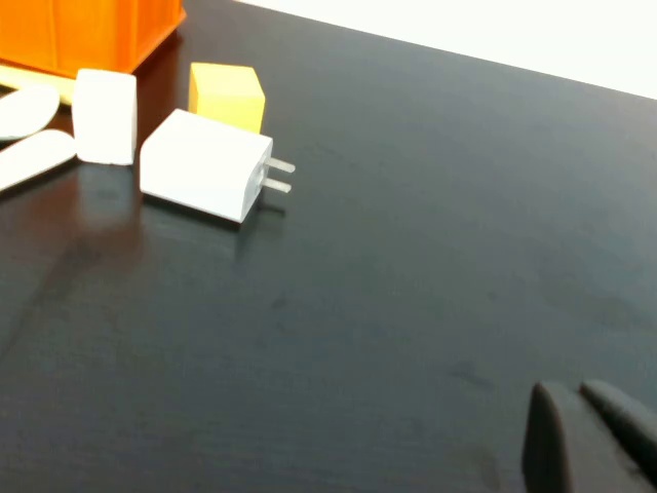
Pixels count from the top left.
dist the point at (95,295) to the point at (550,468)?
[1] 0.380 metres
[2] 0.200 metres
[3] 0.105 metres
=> [2]
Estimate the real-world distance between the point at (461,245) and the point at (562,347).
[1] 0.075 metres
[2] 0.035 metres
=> [1]
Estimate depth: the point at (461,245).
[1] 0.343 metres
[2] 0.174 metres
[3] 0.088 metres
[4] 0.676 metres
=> [1]
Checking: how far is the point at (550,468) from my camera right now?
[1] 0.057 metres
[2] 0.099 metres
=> [2]
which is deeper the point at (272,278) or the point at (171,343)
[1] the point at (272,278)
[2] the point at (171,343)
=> [1]
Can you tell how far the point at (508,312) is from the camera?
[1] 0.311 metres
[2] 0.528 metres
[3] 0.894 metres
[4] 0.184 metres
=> [1]
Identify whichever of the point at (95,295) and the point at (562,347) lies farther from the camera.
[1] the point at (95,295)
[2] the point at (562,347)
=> [2]
